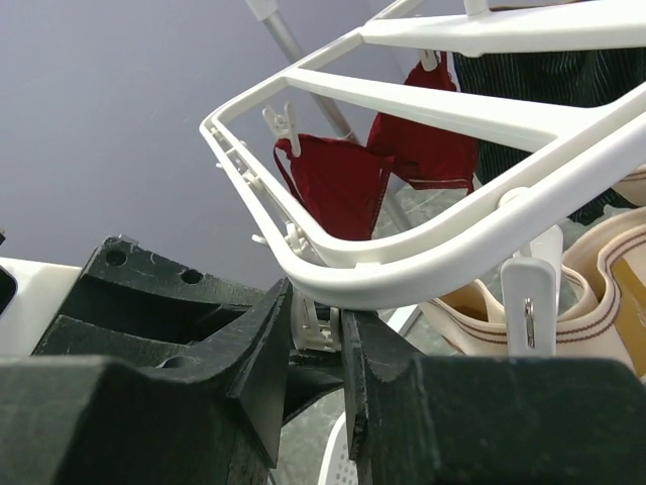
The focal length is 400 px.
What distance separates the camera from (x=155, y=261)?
7.06 inches

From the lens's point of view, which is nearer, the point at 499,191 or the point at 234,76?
the point at 499,191

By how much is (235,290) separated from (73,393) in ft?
0.476

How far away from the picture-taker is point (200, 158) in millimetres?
725

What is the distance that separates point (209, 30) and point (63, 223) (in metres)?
0.405

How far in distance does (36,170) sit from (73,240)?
126 mm

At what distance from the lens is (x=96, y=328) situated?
15.6 centimetres

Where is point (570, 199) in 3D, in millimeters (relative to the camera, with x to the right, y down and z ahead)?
(70, -12, 115)

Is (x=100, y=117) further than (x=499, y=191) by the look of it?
Yes

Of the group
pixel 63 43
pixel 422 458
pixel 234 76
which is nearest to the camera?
pixel 422 458

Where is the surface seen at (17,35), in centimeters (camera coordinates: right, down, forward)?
(-43.8, -28.5, 55.0)

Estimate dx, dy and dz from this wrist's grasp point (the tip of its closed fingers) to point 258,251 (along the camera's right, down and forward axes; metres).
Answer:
(-0.148, 0.004, 0.696)

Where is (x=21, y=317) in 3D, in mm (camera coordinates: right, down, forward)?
(-127, 32, 162)

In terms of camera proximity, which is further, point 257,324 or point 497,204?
point 497,204

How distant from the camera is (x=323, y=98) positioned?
48.4 cm

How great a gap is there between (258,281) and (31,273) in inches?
27.77

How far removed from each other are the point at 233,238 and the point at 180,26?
38.7cm

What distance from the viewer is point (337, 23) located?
766 mm

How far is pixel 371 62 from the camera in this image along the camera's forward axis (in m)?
0.837

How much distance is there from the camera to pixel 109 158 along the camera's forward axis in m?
0.654

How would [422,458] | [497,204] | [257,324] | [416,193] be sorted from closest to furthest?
1. [422,458]
2. [257,324]
3. [497,204]
4. [416,193]

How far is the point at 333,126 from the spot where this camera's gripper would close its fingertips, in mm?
394

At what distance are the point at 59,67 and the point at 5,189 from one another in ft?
0.667

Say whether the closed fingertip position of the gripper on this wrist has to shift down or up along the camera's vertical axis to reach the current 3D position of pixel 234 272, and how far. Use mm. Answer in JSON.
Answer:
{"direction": "down", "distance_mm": 49}

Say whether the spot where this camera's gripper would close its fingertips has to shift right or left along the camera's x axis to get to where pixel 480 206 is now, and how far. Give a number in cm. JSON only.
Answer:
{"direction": "right", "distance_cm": 5.1}

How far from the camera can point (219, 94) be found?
703mm

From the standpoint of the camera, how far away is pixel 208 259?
799 millimetres
